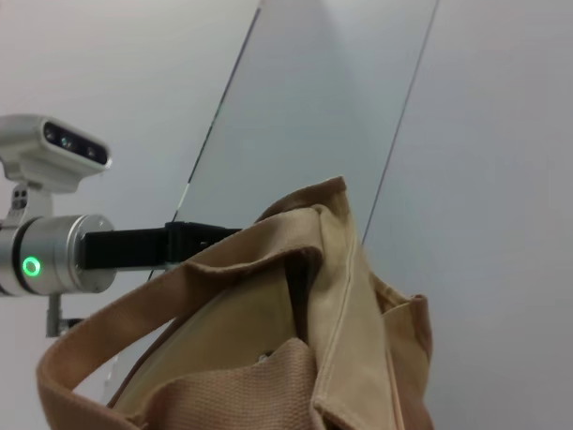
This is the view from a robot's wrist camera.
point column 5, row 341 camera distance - 84.1 cm
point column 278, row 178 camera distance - 94.0 cm
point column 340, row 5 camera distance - 103.1 cm
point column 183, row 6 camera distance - 102.8 cm
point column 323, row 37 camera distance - 102.3 cm
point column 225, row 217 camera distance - 97.9 cm
